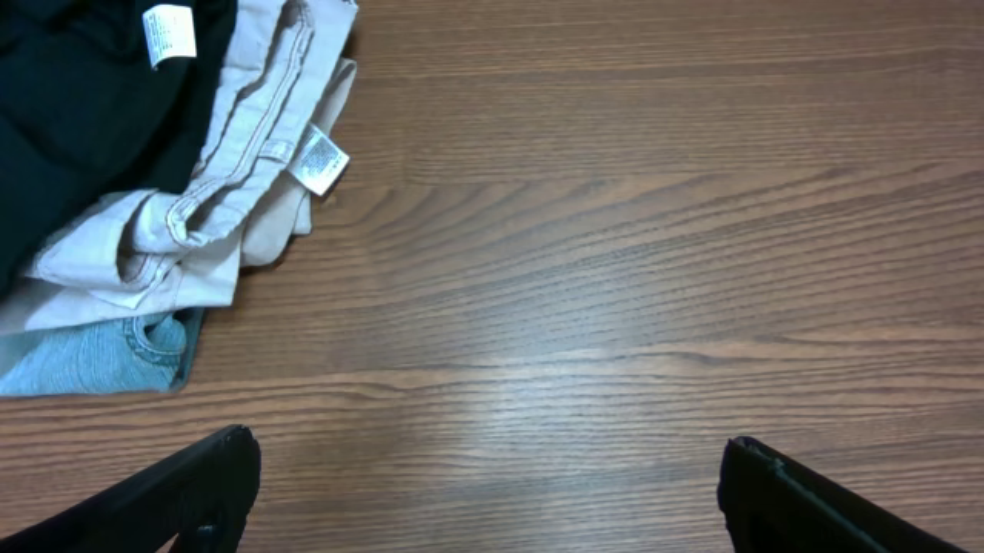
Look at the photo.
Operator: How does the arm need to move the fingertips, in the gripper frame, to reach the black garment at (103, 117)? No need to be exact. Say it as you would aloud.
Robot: left nineteen centimetres, up four centimetres, forward eighteen centimetres
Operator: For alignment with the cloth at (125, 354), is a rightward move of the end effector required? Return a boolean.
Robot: false
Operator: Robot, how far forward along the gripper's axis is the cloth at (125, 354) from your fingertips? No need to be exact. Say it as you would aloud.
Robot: fourteen centimetres
